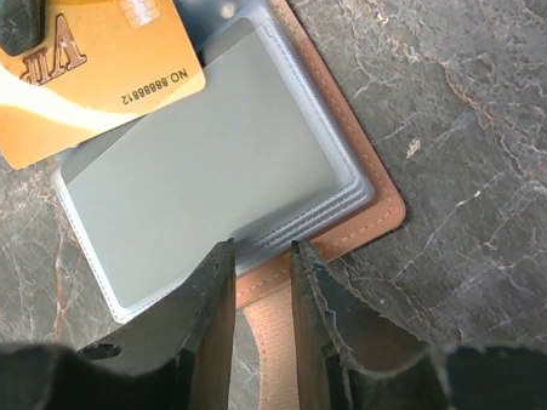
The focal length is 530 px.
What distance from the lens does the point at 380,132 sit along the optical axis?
0.145 m

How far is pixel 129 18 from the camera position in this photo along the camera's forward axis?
148 mm

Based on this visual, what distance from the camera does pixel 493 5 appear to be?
0.425ft

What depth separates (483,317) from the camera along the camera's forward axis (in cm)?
14.2

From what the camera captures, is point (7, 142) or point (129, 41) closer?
point (129, 41)

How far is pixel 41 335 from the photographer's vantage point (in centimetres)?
20.9

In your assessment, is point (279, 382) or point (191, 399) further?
point (279, 382)

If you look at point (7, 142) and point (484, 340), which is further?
point (7, 142)

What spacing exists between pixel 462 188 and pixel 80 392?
0.121m

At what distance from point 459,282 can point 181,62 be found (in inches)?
3.87

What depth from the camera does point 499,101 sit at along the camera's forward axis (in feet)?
0.434

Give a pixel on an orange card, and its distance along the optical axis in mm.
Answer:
(66, 45), 155 mm

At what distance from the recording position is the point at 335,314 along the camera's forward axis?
0.091 meters

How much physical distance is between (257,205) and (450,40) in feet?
0.219

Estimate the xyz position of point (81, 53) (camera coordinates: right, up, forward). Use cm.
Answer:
(-5.7, 4.5, 15.5)

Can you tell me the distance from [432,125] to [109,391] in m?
0.118

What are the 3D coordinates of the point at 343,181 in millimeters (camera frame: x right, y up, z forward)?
(18, 6, 137)

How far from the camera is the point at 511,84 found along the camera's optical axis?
0.428 feet
